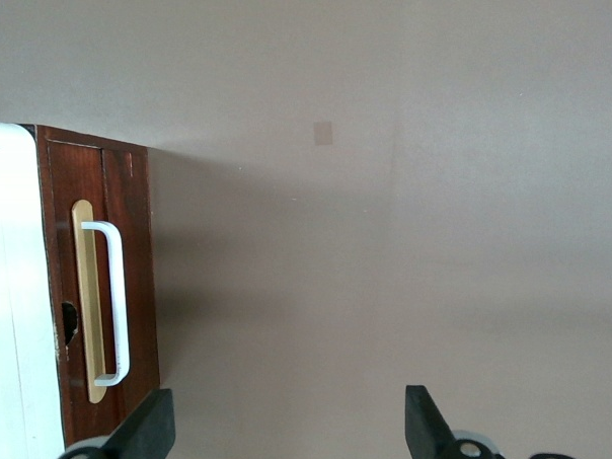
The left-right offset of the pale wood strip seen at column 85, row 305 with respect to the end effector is 21.0 cm left.
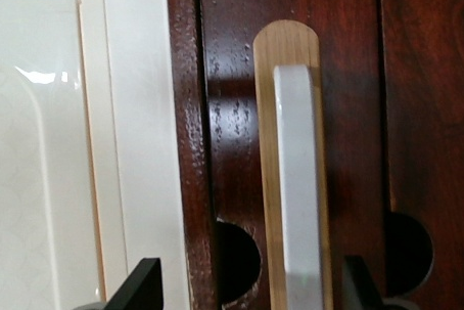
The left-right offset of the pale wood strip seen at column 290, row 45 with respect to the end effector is 1.8 cm right.
